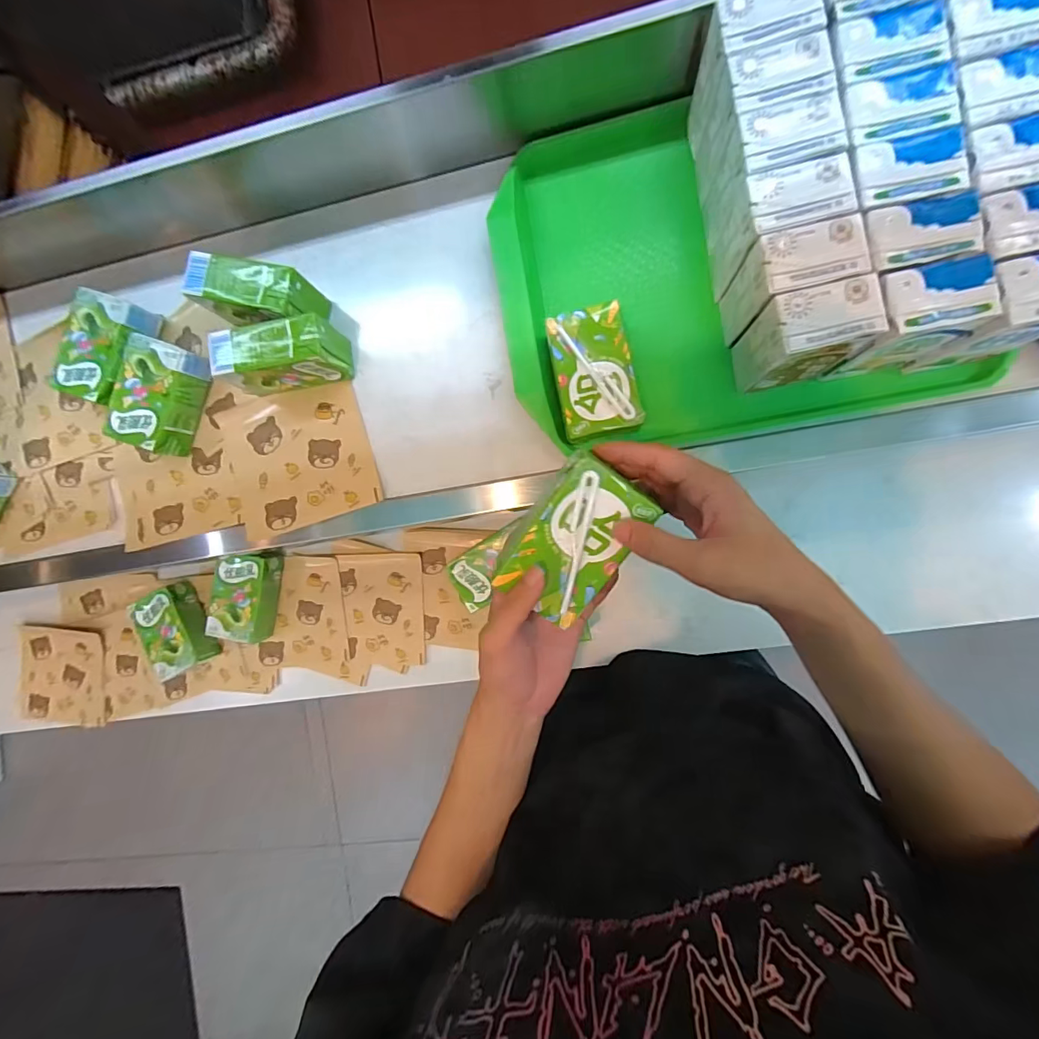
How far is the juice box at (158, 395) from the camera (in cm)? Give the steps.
Endpoints: (172, 344), (139, 450)
Actual size ≈ 11.4 cm
Apparent size = √((172 - 139)² + (450 - 344)²) = 111 px
Focal length ≈ 480 px
Depth = focal length × actual size / apparent size = 480 × 11.4 / 111 = 49.3 cm
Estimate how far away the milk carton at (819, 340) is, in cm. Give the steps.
Endpoints: (729, 351), (886, 315)
Actual size ≈ 12.3 cm
Apparent size = √((886 - 729)² + (351 - 315)²) = 161 px
Depth = focal length × actual size / apparent size = 480 × 12.3 / 161 = 36.7 cm
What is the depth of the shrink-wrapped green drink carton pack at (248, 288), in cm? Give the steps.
Endpoints: (183, 282), (332, 306)
Actual size ≈ 14.4 cm
Apparent size = √((332 - 183)² + (306 - 282)²) = 151 px
Depth = focal length × actual size / apparent size = 480 × 14.4 / 151 = 45.8 cm
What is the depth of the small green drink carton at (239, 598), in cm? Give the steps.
Endpoints: (244, 554), (244, 644)
Actual size ≈ 11.4 cm
Apparent size = 644 - 554 = 90 px
Depth = focal length × actual size / apparent size = 480 × 11.4 / 90 = 60.8 cm
